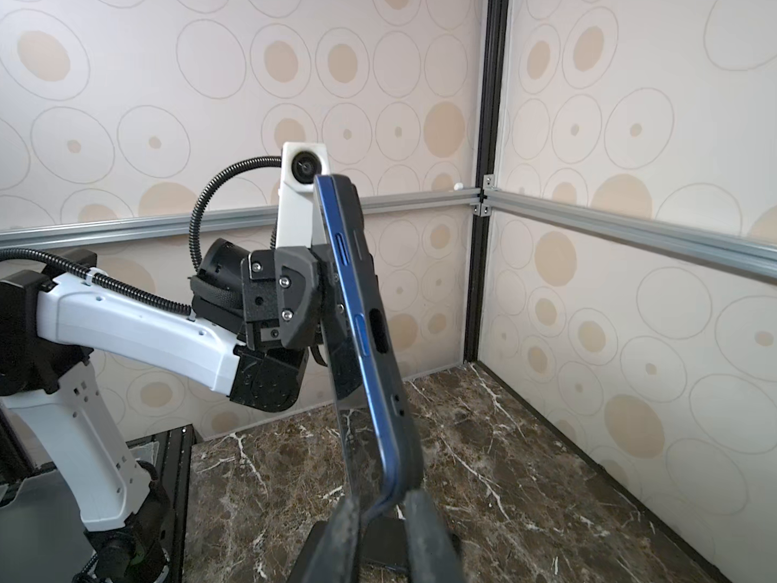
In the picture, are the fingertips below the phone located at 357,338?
Yes

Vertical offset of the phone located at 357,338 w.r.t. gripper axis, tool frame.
Up by 16 millimetres

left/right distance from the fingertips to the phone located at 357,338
Left by 8 millimetres

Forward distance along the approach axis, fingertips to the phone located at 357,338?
55 millimetres

